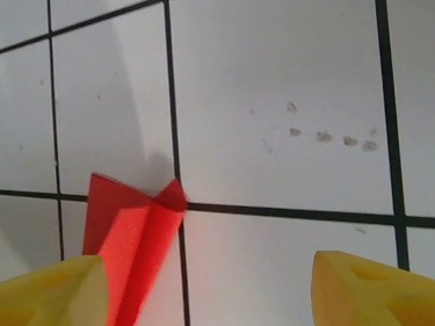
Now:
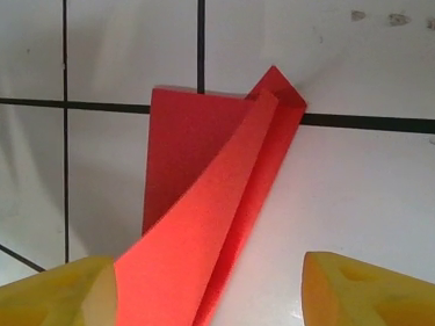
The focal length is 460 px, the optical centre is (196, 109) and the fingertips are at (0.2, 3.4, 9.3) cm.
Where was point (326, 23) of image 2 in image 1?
[272, 137]
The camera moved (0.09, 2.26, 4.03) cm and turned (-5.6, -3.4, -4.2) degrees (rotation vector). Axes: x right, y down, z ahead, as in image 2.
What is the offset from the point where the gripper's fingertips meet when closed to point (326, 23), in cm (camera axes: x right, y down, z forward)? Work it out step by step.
Match in image 1: (272, 137)
Lens distortion: small
With the camera's turn undone = (272, 137) rotated by (5.6, 3.4, 4.2) degrees = (300, 99)
Disparity in y = 99 - 23 = 76 px
Pixels from centre = 99 - 109 = -10 px
Depth = (focal length * move down - pixels from centre * move ahead) / disparity = (460 * 2.26 - (-10) * 4.03) / 76 = (1039.6 - (-40.3)) / 76 = 1079.9 / 76 = 14.2 cm
Right of the camera = (x - centre x) * depth / focal length = (326 - 196) * 14.2 / 460 = 4.0 cm
Down from the camera = (y - centre y) * depth / focal length = (23 - 109) * 14.2 / 460 = -2.7 cm
Offset = (right, down, depth) - fingertips = (4.0, -2.7, 14.2) - (0.2, 3.4, 9.3) = (3.8, -6.1, 4.9) cm
Between the fingers? no
